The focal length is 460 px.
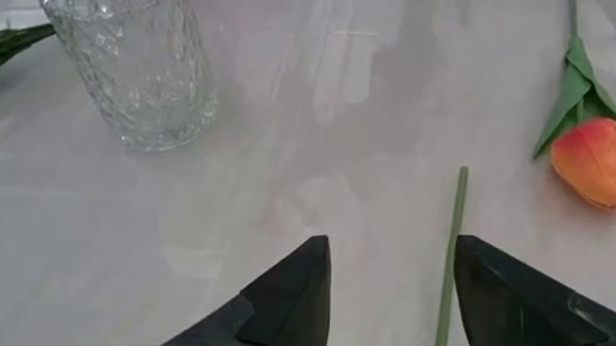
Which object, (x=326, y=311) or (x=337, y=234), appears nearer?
(x=326, y=311)

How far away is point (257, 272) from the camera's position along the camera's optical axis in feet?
0.67

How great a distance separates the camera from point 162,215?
0.23 m

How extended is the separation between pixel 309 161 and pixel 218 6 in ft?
0.60

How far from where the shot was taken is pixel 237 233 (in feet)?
0.72

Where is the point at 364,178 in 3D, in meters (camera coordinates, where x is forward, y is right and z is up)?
(0.237, 0.030, -0.003)

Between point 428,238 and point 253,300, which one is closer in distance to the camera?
point 253,300

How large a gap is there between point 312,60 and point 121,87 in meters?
0.13

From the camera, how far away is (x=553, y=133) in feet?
0.79

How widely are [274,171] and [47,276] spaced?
0.374ft

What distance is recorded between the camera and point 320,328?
8.9 cm

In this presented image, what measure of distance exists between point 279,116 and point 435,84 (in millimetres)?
100

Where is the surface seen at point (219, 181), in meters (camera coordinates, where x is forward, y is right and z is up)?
(0.243, -0.045, -0.004)

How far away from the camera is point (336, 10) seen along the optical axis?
34.9 centimetres

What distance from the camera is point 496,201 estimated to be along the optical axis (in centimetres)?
22.0

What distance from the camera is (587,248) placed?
0.649 feet

